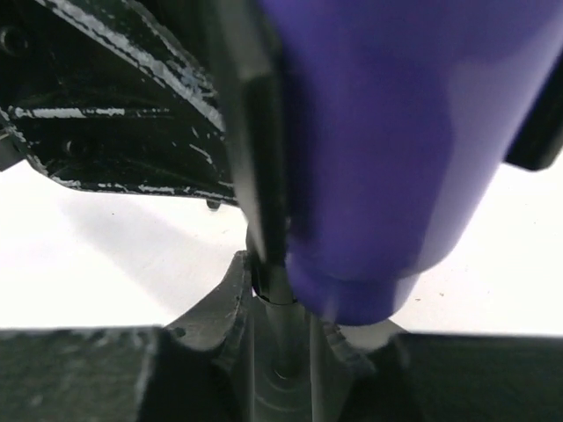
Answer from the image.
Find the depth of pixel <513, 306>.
24.5 centimetres
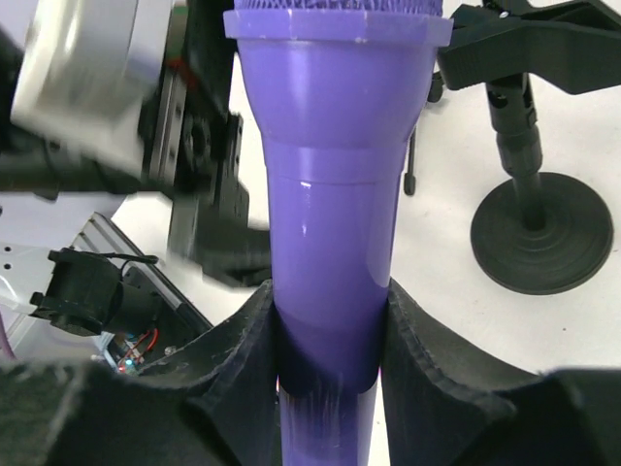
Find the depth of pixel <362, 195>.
9.8 centimetres
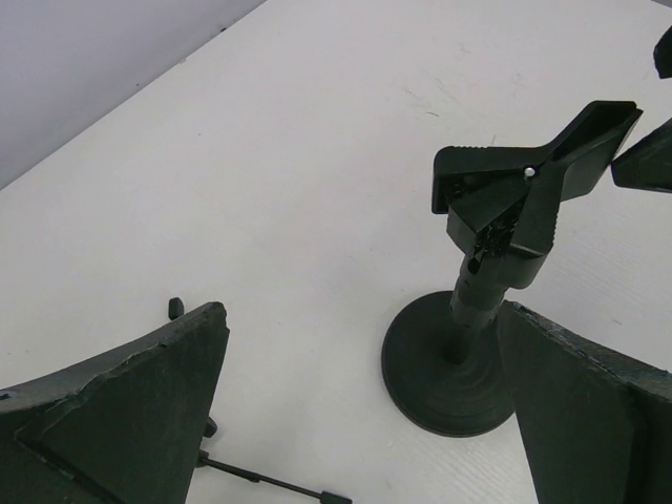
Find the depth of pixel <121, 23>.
50.6 centimetres
